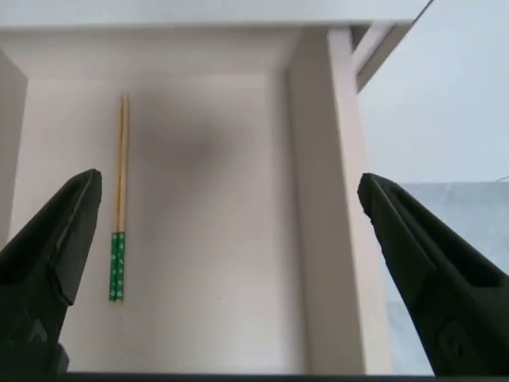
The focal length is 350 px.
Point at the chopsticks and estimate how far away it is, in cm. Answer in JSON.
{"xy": [121, 202], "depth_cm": 39.5}
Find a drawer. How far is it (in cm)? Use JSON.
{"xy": [326, 212], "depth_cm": 30.2}
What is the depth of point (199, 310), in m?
0.37
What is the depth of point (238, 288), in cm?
37.7
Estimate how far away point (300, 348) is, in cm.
36.3
